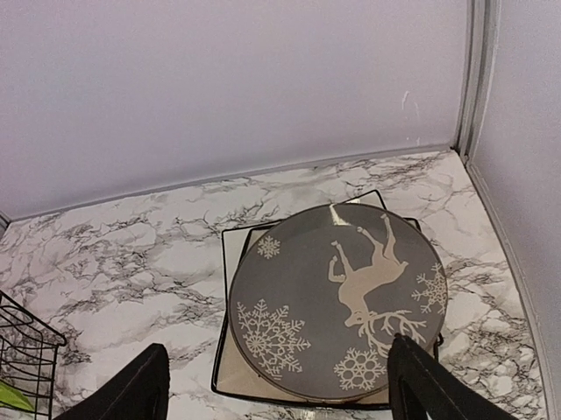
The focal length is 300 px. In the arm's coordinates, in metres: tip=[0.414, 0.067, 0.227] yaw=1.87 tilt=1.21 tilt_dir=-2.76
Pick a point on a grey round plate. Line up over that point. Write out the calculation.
Grey round plate: pixel (342, 277)
Where the gripper would land: (319, 401)
Gap right in the image ≈ 0.032 m
Gap up in the image ≈ 0.121 m
Image right, in the arm's axes = (cos(yaw), sin(yaw)) = (cos(1.87), sin(1.87)) = (-0.295, 0.956)
Image up, in the arm's axes = (-sin(yaw), cos(yaw)) = (-0.956, -0.295)
Move = gap right × image right + gap up × image up = 0.032 × (-0.295, 0.956) + 0.121 × (-0.956, -0.295) = (-0.125, -0.005) m
New position = tip + move = (0.414, 0.067) + (-0.125, -0.005) = (0.289, 0.062) m
Length of the move = √((-0.125)² + (-0.005)²) = 0.125 m
Already lined up (within 0.02 m)? 0.125 ≥ 0.02, so no
